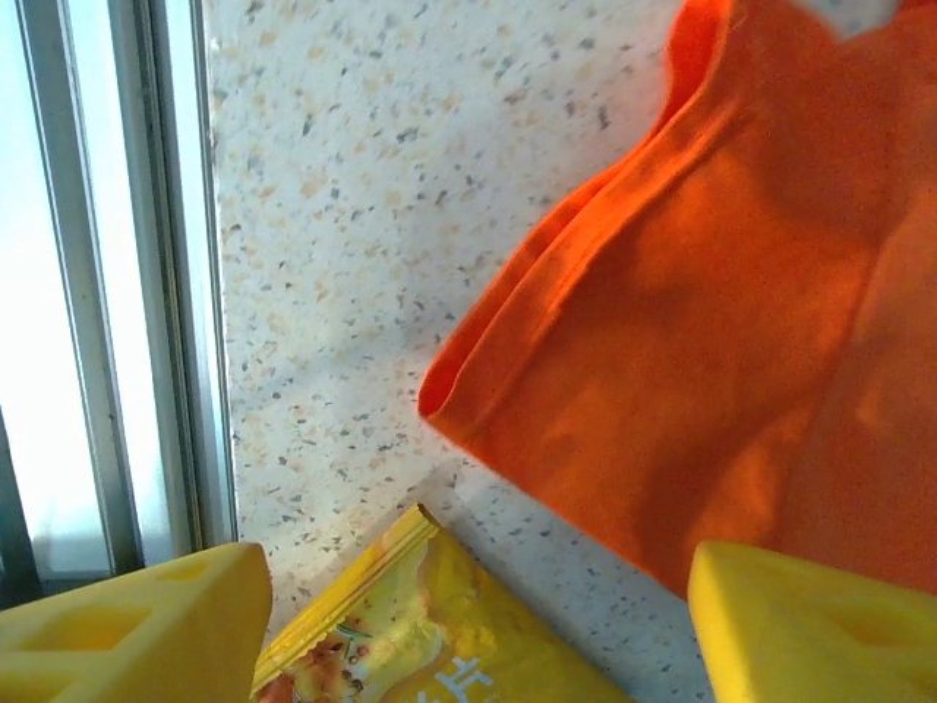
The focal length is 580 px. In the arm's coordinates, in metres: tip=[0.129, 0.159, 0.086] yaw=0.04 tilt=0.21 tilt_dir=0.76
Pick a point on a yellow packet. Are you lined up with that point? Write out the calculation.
Yellow packet: pixel (441, 645)
Going straight down, the gripper lands at: (435, 402)
Error right in the picture: about -0.003 m
Error up in the picture: about -0.073 m
Picture right, in the arm's axes = (cos(yaw), sin(yaw)) = (cos(0.04), sin(0.04)) = (0.999, 0.040)
Picture up, in the arm's axes = (-sin(yaw), cos(yaw)) = (-0.040, 0.999)
Move = error right * picture right + error up * picture up = -0.003 * (0.999, 0.040) + (-0.073) * (-0.040, 0.999) = (0.000, -0.073) m
Target = tip + move = (0.129, 0.159) + (0.000, -0.073) = (0.129, 0.086) m
Length of the move = sqrt(0.000^2 + (-0.073)^2) = 0.073 m
Lined up (within 0.02 m)? 0.073 >= 0.02, so no
